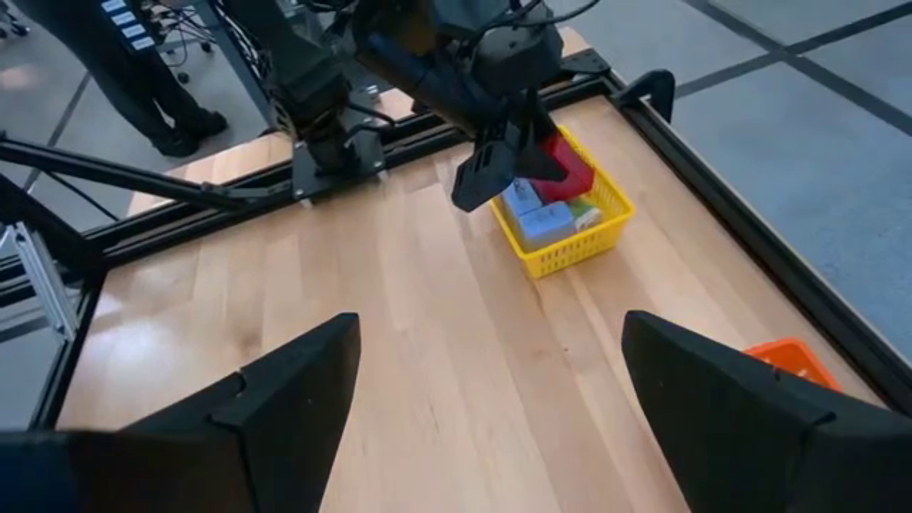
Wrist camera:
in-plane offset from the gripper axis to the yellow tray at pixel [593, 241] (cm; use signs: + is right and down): [11.7, 8.3]
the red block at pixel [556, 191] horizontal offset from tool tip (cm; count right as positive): 8.5
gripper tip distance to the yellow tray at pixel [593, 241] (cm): 33.8
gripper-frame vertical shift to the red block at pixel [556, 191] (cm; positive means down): 4.2
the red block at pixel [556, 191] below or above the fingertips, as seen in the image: above
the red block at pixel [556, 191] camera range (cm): 43.4
